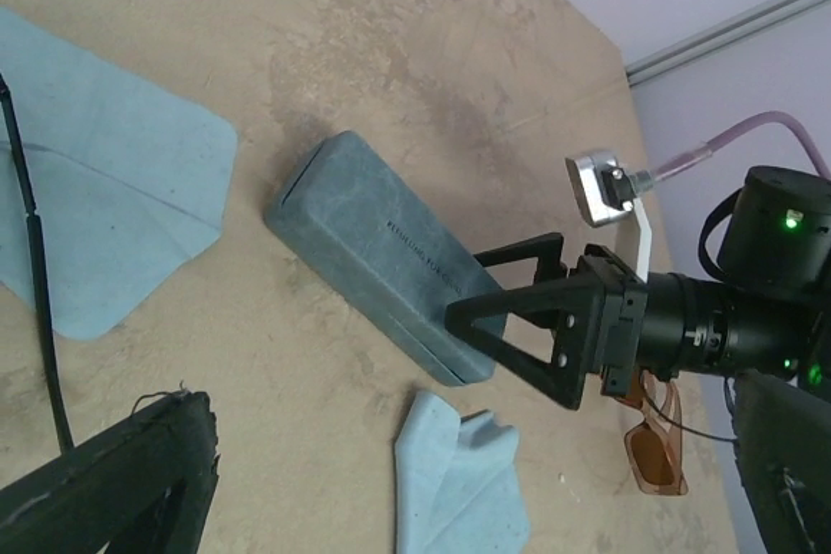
Query: Is it a move to the right to line the TCP up with the light-blue cloth @ (129,160)?
A: Yes
B: No
Result: B
Query: How far must I push the gripper forward so the fingertips line up with the light-blue cloth @ (129,160)?
A: 7.5 cm
B: 15.2 cm
Result: B
